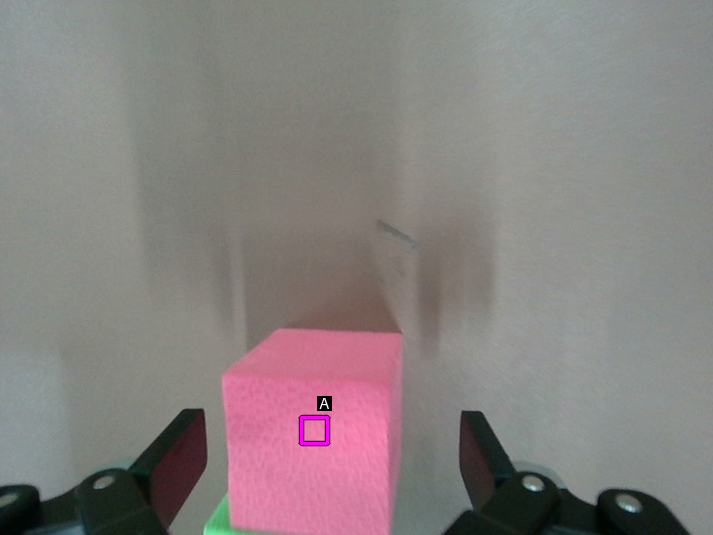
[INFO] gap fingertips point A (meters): 0.03
